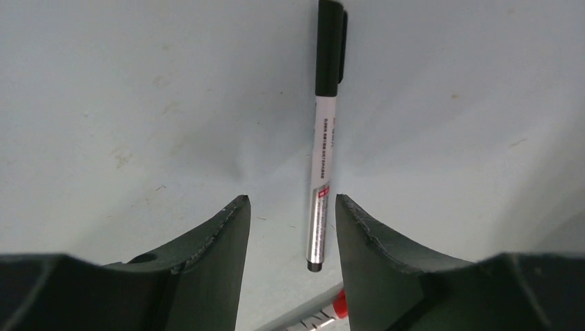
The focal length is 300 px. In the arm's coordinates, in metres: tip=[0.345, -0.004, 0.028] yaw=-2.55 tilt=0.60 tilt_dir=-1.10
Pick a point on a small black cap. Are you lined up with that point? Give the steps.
Small black cap: at (313, 267)
Spot straight below the gripper: (289, 192)
Offset right in the picture ≈ 0.013 m
Offset up in the picture ≈ -0.046 m
Picture right, in the arm's axes = (cos(yaw), sin(yaw)) = (cos(-2.55), sin(-2.55)) = (-0.830, -0.558)
Picture up, in the arm's axes = (-sin(yaw), cos(yaw)) = (0.558, -0.830)
Move = offset right · picture right + offset up · picture up = 0.013 · (-0.830, -0.558) + (-0.046) · (0.558, -0.830) = (-0.036, 0.031) m
Goal = tip + move = (0.345, -0.004) + (-0.036, 0.031) = (0.309, 0.027) m
Length of the move = √((-0.036)² + 0.031²) = 0.048 m
Lined up (within 0.02 m)? 0.048 ≥ 0.02, so no
